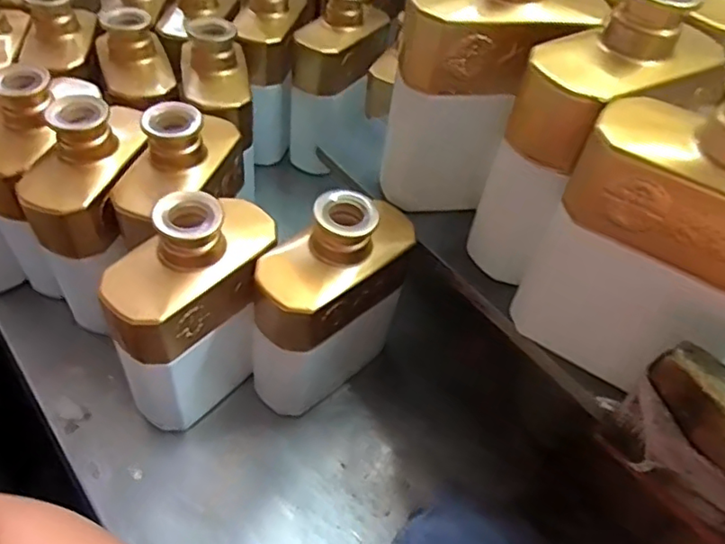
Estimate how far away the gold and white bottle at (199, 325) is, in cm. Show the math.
Edges: (184, 190), (184, 431)
True size ≈ 15.7 cm
Apparent size = 431 - 190 = 241 px
Focal length ≈ 590 px
Distance from the camera = focal length * true size / apparent size = 590 * 15.7 / 241 = 38.4 cm
